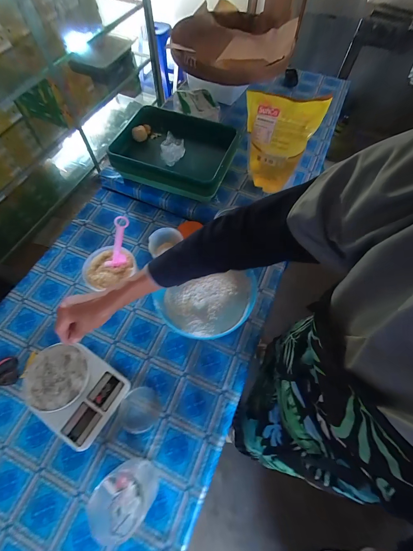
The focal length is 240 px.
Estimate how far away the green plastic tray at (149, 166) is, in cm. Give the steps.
Endpoints: (115, 138), (227, 171)
True span ≈ 38.2 cm
Apparent span = √((227 - 115)² + (171 - 138)²) = 117 px
Depth = focal length × true span / apparent span = 240 × 38.2 / 117 = 78.4 cm
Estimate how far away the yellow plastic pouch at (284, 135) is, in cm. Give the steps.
Endpoints: (273, 93), (273, 193)
True span ≈ 28.6 cm
Apparent span = 193 - 93 = 100 px
Depth = focal length × true span / apparent span = 240 × 28.6 / 100 = 68.6 cm
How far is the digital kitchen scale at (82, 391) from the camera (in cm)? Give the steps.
Endpoints: (29, 361), (108, 420)
True span ≈ 22.7 cm
Apparent span = √((108 - 29)² + (420 - 361)²) = 99 px
Depth = focal length × true span / apparent span = 240 × 22.7 / 99 = 55.0 cm
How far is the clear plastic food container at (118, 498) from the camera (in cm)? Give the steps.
Endpoints: (148, 460), (96, 542)
True span ≈ 17.8 cm
Apparent span = √((148 - 96)² + (542 - 460)²) = 97 px
Depth = focal length × true span / apparent span = 240 × 17.8 / 97 = 44.0 cm
